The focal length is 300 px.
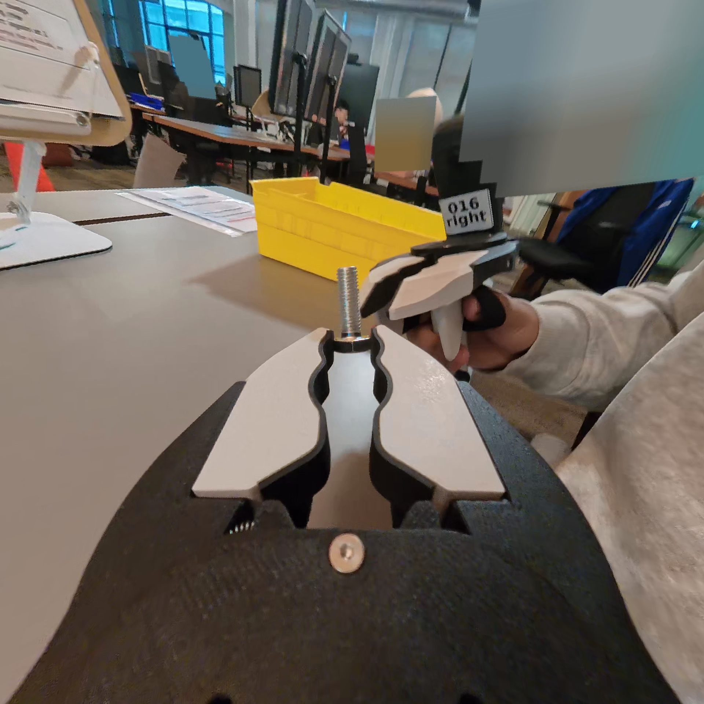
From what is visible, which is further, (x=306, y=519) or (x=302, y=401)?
(x=306, y=519)

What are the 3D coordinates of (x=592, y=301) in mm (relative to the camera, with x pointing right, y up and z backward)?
(226, 48, -278)

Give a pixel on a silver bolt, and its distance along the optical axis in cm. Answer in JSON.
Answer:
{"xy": [347, 297], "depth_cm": 12.9}

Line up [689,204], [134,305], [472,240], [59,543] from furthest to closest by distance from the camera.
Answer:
[689,204]
[134,305]
[472,240]
[59,543]

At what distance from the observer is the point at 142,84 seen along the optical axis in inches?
151.10

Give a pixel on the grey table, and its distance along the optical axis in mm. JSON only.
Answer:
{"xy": [114, 343], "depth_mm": 259}

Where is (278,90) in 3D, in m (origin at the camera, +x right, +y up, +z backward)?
(-0.234, 0.832, -0.941)

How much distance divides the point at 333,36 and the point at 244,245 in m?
1.211

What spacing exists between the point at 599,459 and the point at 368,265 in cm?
32.6

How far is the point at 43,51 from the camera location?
28.7cm

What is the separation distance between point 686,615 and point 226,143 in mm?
2740

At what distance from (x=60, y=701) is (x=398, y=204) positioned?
23.78 inches

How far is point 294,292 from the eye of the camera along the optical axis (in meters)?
0.404

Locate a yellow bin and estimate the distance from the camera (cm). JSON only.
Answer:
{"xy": [323, 228], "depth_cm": 41.0}

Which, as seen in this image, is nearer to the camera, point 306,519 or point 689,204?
point 306,519

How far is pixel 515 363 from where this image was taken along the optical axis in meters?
0.261

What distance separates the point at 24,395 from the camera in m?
0.202

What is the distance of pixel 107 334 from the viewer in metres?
0.265

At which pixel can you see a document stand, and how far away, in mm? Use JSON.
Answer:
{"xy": [46, 95], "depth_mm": 289}

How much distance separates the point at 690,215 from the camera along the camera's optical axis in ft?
11.110

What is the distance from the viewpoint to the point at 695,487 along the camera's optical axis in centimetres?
13.2
